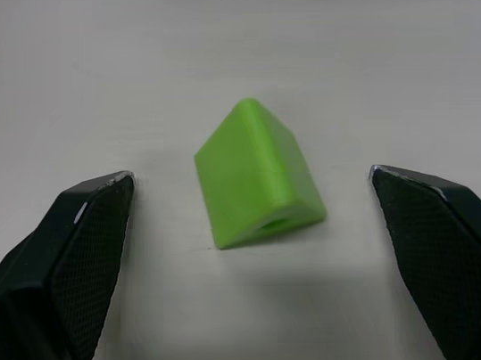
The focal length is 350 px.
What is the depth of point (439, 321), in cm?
7.1
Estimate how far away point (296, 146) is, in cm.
10.1
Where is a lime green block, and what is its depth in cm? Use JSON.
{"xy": [258, 174], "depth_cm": 7.6}
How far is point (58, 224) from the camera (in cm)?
6.5
